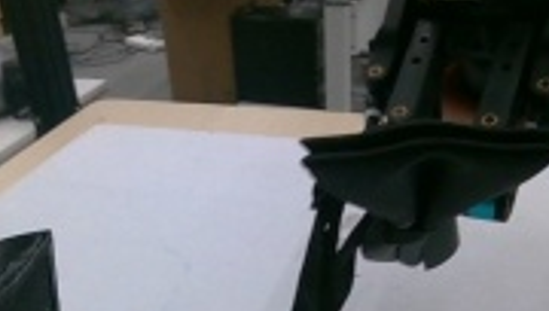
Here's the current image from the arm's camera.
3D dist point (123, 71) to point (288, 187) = 248.4 centimetres
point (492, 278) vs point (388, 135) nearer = point (388, 135)
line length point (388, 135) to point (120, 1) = 359.2 centimetres
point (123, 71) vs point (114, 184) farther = point (123, 71)
